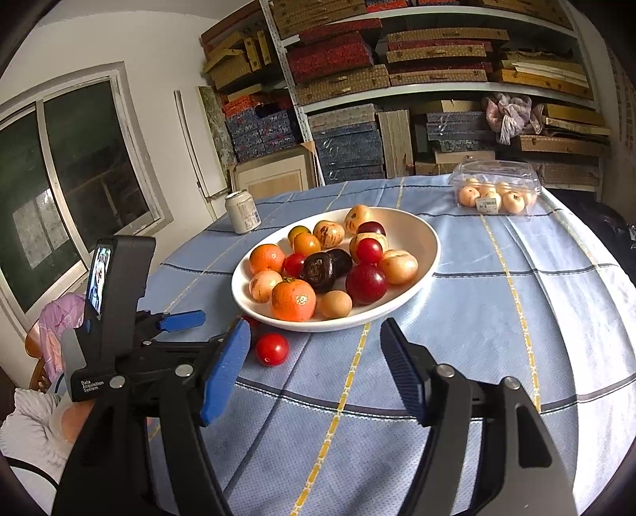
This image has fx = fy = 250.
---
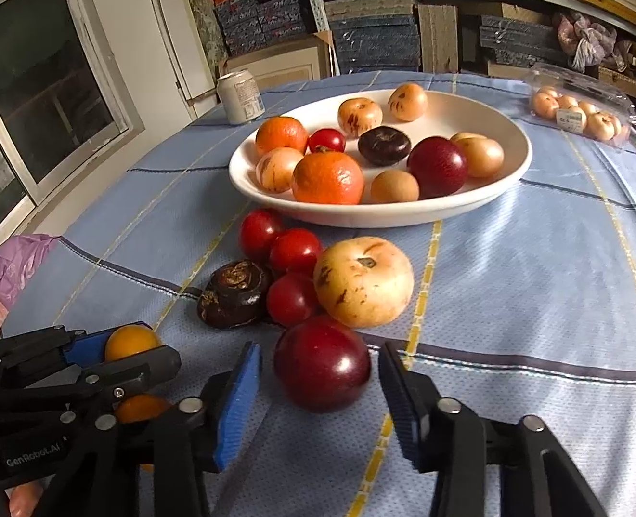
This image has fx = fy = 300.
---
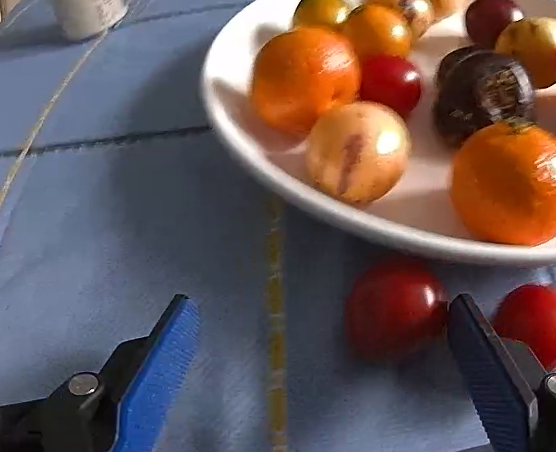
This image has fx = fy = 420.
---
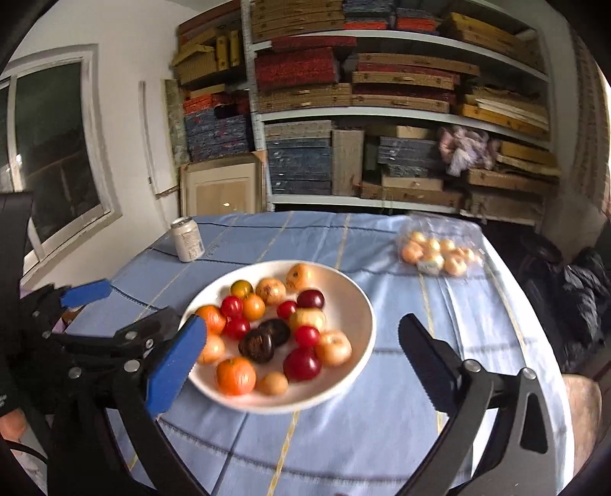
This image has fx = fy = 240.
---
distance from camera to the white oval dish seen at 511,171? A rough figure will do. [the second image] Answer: 158 mm, roughly.
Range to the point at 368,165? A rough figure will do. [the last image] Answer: About 1300 mm from the camera.
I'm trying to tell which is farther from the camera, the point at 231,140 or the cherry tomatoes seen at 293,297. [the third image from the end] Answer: The point at 231,140, by depth.
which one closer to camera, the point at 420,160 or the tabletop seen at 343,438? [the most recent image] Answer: Should be the tabletop seen at 343,438.
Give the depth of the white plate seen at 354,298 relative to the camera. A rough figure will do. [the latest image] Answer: Depth: 317 mm.
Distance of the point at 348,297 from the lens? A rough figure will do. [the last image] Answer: Looks like 325 mm.
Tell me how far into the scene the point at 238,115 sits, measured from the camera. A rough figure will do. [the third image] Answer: Close to 171 mm.
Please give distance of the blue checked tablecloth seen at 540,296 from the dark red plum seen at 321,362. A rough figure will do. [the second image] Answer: That's roughly 125 mm.
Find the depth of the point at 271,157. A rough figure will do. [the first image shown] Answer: Its depth is about 1417 mm.
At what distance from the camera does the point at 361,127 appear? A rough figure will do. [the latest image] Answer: 1213 mm.
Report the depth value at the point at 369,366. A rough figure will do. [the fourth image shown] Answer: Approximately 251 mm.
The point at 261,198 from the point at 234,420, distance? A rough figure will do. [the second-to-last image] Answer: Best guess: 93 mm.
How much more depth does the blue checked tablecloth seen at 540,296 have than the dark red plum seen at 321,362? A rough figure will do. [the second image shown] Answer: Around 26 mm deeper.
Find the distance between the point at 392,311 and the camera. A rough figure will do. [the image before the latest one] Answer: That's 118 mm.
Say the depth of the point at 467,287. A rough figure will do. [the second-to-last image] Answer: 142 mm from the camera.
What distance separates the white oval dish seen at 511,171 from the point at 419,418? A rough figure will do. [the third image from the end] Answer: ~168 mm
